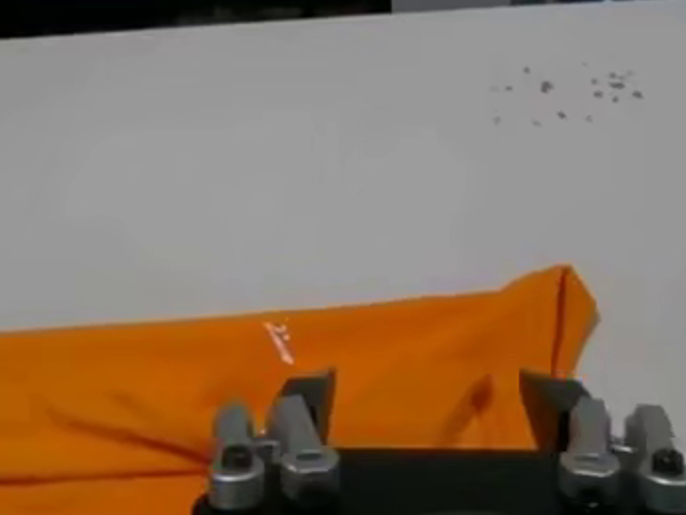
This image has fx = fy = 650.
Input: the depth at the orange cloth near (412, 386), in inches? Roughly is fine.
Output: Around 12 in
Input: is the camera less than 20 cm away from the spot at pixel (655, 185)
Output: No
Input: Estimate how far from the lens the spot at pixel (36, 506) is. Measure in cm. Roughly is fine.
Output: Around 32 cm
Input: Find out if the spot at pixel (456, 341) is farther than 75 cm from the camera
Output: No
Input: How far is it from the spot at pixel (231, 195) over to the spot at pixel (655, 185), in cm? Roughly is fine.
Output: Around 29 cm
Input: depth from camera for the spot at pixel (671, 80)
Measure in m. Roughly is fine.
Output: Around 0.49 m
